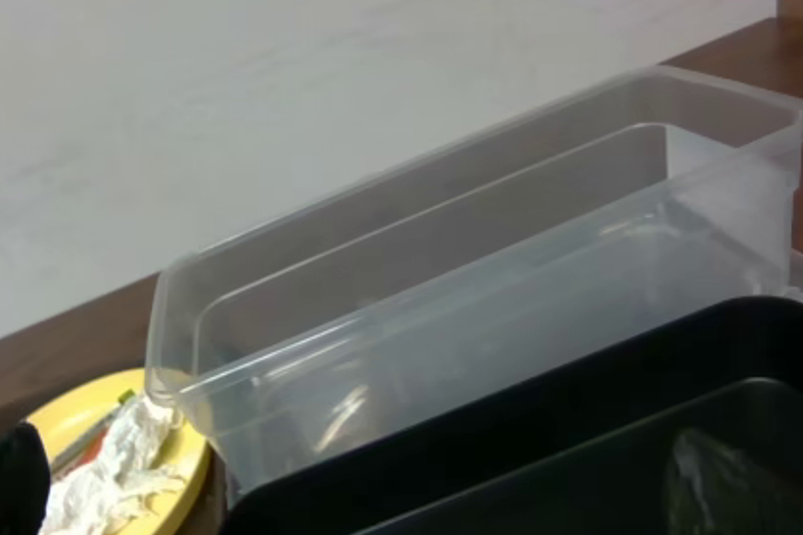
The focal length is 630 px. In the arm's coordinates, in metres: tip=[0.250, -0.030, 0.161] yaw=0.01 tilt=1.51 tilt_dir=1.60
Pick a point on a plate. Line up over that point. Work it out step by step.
Plate: pixel (76, 410)
Going straight down, the gripper lands: below the picture
Error right in the picture ≈ -0.263 m
Error up in the picture ≈ 0.264 m
Picture right, in the arm's axes = (cos(yaw), sin(yaw)) = (cos(0.01), sin(0.01)) = (1.000, 0.010)
Picture up, in the arm's axes = (-sin(yaw), cos(yaw)) = (-0.010, 1.000)
Move = error right × picture right + error up × picture up = -0.263 × (1.000, 0.010) + 0.264 × (-0.010, 1.000) = (-0.266, 0.261) m
Target = tip + move = (0.250, -0.030) + (-0.266, 0.261) = (-0.016, 0.231) m
Distance to move = √((-0.266)² + 0.261²) = 0.373 m
Already lined up (within 0.02 m)? 0.373 ≥ 0.02, so no
